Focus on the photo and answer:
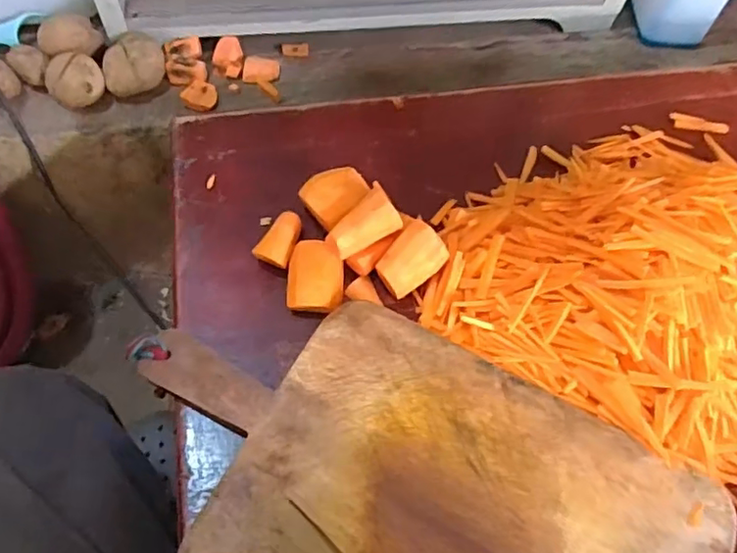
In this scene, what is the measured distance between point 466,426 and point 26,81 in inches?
24.07

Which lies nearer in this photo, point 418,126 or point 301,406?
point 301,406

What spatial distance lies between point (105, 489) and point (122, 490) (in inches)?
0.65

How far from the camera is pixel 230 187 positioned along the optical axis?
0.531 meters

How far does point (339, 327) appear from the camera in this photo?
43.1 centimetres

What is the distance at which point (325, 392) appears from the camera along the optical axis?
409 mm

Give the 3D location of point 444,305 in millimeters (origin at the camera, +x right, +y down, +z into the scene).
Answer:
(57, 22, 457)

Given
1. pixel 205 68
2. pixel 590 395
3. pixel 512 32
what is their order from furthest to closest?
pixel 512 32 > pixel 205 68 > pixel 590 395

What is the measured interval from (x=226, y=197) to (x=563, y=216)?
11.19 inches

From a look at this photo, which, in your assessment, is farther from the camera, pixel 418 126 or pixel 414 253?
pixel 418 126

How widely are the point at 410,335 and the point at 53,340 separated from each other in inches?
26.47

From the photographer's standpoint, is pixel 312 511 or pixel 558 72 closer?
pixel 312 511

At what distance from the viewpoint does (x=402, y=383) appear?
0.415 m

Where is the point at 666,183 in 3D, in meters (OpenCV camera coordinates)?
(0.221, -0.069, 0.461)

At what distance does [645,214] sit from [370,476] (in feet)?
0.841

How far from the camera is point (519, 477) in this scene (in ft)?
1.294

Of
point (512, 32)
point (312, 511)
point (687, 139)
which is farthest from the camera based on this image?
point (512, 32)

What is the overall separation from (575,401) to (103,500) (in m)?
0.319

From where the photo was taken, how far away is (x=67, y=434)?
32.6 cm

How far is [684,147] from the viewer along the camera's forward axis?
1.853 ft

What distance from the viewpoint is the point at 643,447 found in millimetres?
408

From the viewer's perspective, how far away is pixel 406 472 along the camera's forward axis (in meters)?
0.391

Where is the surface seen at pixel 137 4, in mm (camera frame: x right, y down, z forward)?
(-276, -325, 675)
